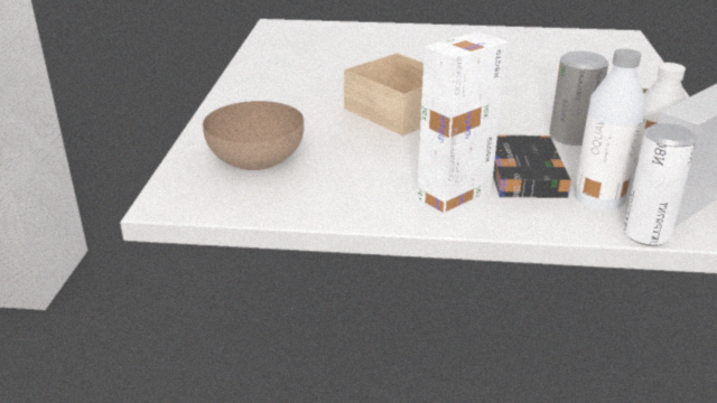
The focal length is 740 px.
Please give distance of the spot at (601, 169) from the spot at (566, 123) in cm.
17.7 centimetres
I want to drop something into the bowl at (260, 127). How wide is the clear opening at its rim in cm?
13.5 centimetres
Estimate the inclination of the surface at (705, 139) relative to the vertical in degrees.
0°
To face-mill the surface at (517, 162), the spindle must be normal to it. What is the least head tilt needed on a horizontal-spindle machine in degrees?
90°
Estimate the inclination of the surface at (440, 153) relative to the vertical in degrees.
0°
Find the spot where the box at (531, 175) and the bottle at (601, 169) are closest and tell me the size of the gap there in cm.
0.9 centimetres
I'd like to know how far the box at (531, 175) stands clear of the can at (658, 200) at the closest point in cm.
8.4 centimetres
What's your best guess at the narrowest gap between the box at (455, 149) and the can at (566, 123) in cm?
18.0 centimetres
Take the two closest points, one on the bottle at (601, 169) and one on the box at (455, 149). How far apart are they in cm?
10.5 centimetres
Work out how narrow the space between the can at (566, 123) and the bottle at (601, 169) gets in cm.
11.0 centimetres
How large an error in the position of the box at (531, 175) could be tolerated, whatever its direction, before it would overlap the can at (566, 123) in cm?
3.6 centimetres
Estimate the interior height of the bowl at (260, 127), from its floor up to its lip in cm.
5.4 centimetres
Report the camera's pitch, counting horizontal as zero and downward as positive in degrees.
31°
